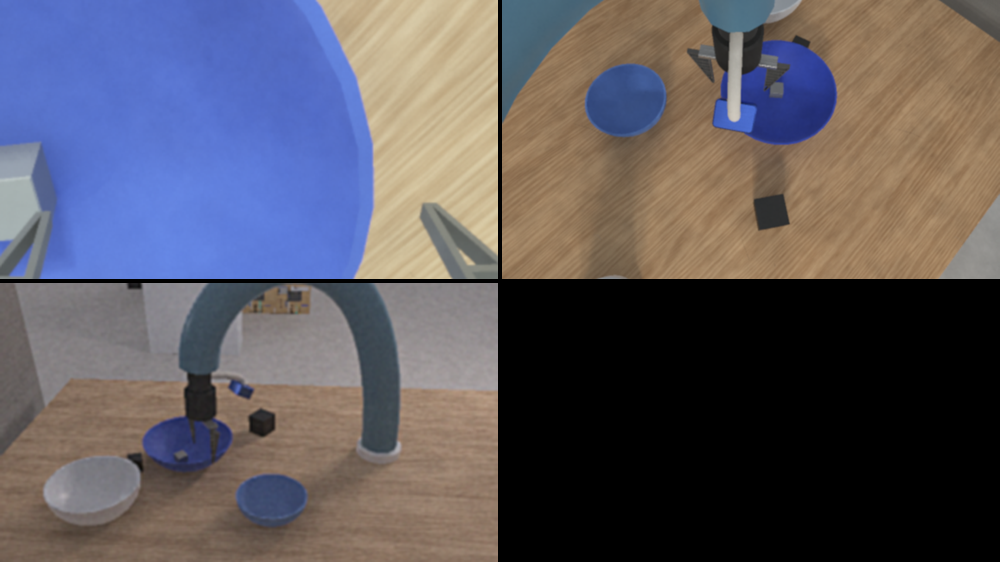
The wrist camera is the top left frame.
How big is the gap between the gripper tips and the bowl at <7, 24>, in mm?
Answer:
76
